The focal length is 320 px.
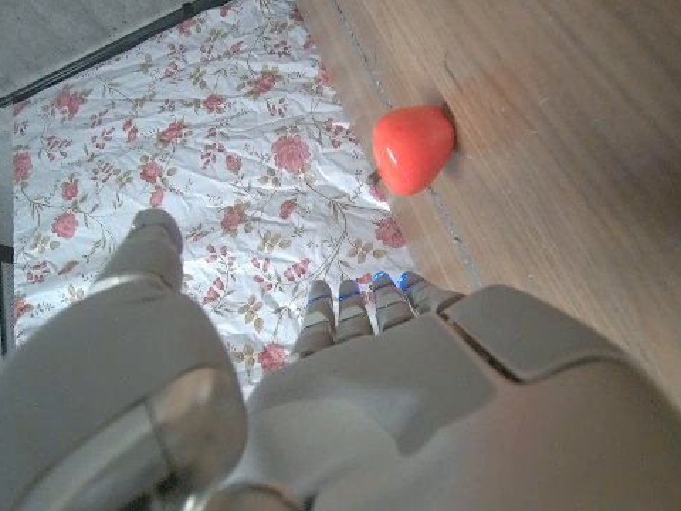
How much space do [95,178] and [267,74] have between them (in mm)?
469

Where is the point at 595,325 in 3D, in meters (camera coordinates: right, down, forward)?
(0.130, 0.033, 0.162)

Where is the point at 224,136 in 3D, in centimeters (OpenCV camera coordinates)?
(-26.4, -24.8, 72.7)

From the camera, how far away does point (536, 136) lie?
150mm

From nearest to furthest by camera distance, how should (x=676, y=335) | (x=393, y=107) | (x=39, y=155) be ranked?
(x=676, y=335) → (x=393, y=107) → (x=39, y=155)

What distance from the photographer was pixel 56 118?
0.852m

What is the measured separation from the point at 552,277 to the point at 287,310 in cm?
46.4

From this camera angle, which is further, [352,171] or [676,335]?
[352,171]

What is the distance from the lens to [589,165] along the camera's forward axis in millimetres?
128

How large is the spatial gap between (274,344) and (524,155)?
1.615ft

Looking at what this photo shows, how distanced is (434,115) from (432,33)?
0.046m

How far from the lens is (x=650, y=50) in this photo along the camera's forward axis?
9.3cm

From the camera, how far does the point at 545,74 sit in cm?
13.2

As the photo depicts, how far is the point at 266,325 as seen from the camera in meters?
0.580

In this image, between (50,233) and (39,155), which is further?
(39,155)

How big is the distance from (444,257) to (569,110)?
25.8 cm

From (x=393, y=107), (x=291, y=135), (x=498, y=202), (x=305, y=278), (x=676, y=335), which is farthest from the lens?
(x=291, y=135)

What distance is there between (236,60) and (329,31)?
37.9 centimetres

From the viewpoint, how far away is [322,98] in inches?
27.93

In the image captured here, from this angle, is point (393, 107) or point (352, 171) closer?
point (393, 107)

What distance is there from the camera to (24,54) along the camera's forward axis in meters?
0.880

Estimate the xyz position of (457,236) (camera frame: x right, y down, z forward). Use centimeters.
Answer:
(11.3, -1.7, 31.0)

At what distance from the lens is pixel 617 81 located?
10.5cm
